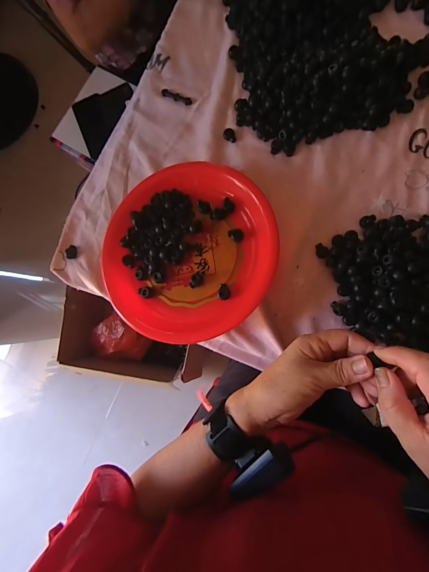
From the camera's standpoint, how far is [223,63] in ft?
1.467

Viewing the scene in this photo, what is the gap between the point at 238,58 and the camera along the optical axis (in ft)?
1.443

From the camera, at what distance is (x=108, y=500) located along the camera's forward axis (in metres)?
0.294

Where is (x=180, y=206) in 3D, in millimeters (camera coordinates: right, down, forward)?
(-49, -121, 422)

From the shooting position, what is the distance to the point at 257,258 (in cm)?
38.0

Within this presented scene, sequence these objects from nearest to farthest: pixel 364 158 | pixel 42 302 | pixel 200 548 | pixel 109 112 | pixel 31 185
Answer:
pixel 200 548
pixel 364 158
pixel 109 112
pixel 31 185
pixel 42 302

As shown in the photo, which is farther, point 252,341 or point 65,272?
point 65,272

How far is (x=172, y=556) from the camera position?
0.708ft

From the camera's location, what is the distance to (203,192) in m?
0.418

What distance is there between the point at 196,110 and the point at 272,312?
1.151ft

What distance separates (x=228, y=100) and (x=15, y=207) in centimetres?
134.1

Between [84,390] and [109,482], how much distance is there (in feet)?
2.262

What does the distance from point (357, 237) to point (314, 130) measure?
175 millimetres

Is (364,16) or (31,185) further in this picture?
(31,185)

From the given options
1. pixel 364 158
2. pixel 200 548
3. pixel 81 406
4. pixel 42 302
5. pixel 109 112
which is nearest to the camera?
pixel 200 548

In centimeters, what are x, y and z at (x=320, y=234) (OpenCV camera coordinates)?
(15.9, -7.7, 39.8)

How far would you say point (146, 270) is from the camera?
42.3 centimetres

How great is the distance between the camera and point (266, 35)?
423 mm

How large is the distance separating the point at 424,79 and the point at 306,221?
276 mm

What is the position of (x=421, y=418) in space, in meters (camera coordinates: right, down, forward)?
(0.172, 0.109, 0.220)

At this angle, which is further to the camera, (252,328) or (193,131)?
(193,131)

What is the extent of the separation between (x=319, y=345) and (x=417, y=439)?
0.103 m

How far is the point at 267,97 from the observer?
406mm
